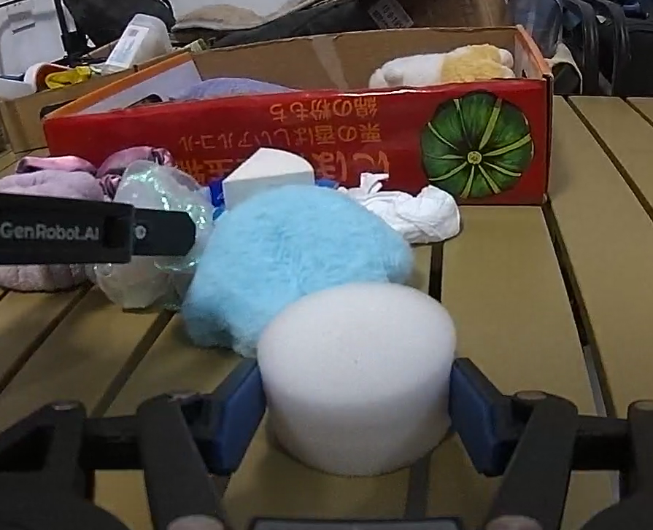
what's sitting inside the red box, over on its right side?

it looks like a white and tan plush toy.

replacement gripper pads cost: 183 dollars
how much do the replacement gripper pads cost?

the replacement gripper pads cost 183 dollars.

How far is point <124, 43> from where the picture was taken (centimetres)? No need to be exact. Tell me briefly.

About 52 cm.

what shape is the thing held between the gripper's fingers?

it's a short, rounded cylinder.

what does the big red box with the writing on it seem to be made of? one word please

cardboard

